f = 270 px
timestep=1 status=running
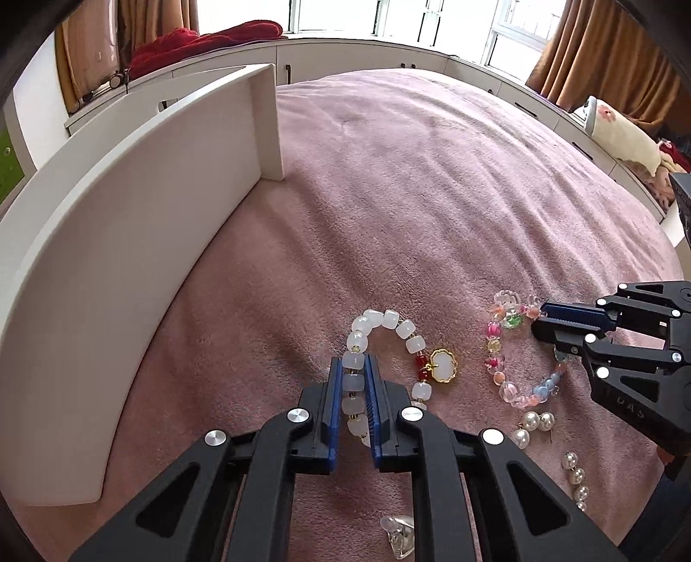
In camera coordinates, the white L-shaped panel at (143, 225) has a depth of 9 centimeters.
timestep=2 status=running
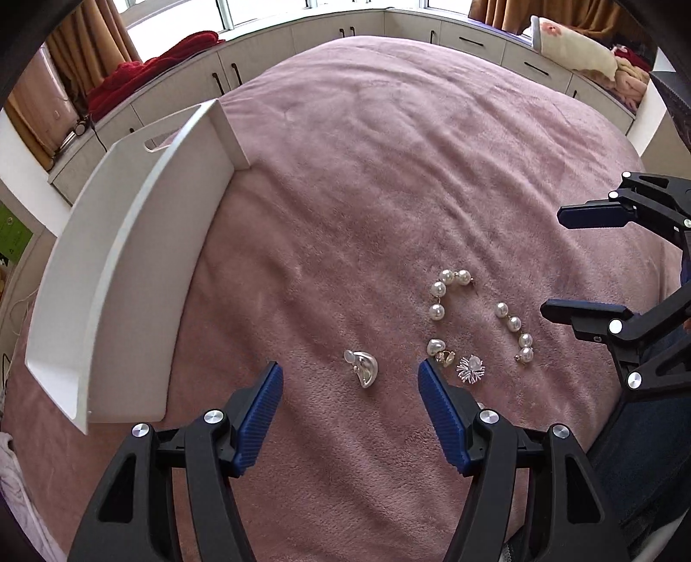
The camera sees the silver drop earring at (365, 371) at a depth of 18 centimeters.
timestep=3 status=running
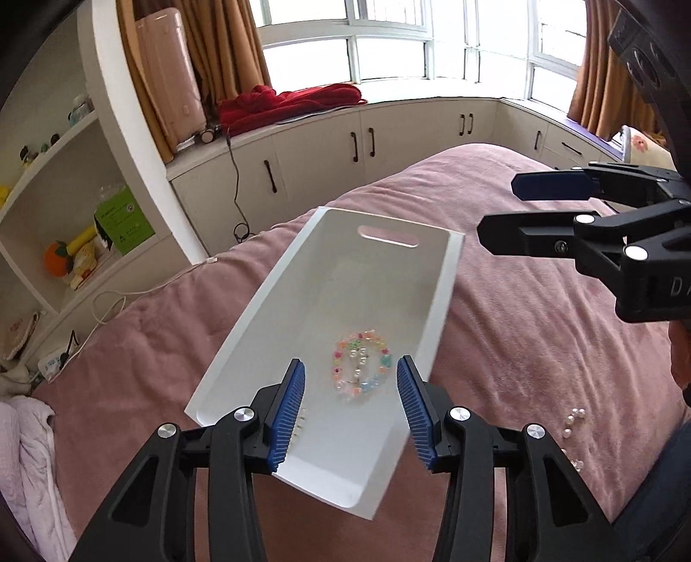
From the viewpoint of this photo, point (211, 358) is 32 centimeters away.
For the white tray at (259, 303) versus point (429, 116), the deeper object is point (429, 116).
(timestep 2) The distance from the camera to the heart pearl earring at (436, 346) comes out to 18 centimeters.
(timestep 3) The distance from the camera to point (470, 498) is 4 centimeters.
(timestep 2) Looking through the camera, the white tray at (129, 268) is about 13 centimeters away.
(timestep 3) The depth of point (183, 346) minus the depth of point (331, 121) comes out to -45 centimeters.
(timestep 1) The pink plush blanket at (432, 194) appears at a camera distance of 20 centimeters.
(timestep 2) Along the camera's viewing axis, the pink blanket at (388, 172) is 24 centimeters out.
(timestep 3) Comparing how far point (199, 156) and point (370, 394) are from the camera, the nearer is point (370, 394).
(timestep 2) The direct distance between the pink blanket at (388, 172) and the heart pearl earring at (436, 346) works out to 17 centimeters.
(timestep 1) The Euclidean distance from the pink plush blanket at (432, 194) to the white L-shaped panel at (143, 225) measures 20 centimeters.
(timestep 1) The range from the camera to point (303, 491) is 10 centimeters.
